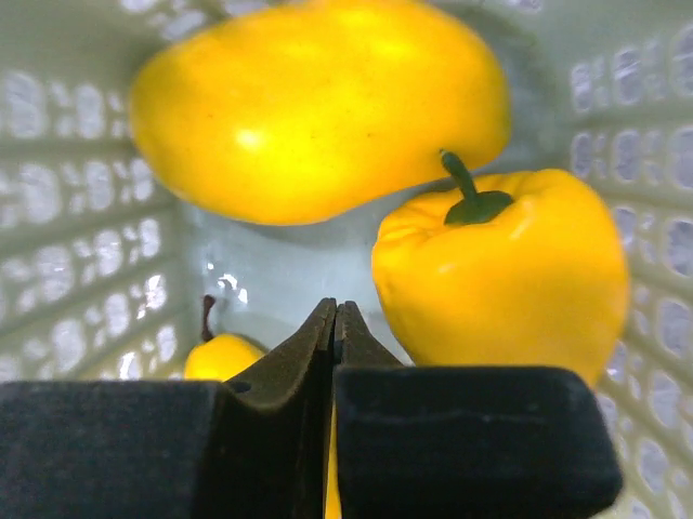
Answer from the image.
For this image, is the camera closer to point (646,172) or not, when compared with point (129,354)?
yes
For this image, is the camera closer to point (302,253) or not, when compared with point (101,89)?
no
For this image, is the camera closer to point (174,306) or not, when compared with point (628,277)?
no
